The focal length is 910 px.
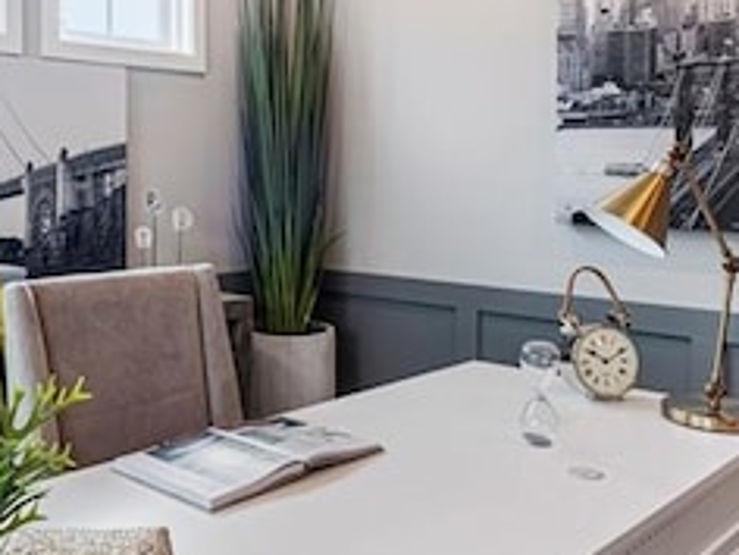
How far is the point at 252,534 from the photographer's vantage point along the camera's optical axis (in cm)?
127

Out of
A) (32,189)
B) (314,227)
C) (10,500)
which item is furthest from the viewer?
(314,227)

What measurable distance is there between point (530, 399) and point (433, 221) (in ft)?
4.82

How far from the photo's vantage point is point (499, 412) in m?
1.88

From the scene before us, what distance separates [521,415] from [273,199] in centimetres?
172

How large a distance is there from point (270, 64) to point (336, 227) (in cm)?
69

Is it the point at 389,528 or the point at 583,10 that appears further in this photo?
the point at 583,10

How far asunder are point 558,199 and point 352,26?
3.66ft

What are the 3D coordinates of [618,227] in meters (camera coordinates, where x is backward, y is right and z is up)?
(-1.80, 0.46, 0.11)

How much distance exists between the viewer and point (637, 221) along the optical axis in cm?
176

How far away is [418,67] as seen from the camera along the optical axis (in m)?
3.32

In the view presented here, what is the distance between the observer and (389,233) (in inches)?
137

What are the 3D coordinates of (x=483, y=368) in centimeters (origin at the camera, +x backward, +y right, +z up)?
(-227, 26, -20)

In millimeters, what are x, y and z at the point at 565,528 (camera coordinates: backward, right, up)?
(-1323, 256, -329)

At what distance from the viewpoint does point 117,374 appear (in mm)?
1810

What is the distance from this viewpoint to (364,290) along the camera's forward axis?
3562 millimetres

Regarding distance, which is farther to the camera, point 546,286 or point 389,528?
point 546,286

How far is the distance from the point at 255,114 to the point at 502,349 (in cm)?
123

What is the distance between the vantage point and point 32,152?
277 centimetres

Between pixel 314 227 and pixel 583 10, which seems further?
pixel 314 227

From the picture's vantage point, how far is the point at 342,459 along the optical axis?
1.55 meters

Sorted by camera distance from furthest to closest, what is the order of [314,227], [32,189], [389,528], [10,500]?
[314,227], [32,189], [389,528], [10,500]

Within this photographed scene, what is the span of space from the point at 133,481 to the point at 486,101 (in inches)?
82.0
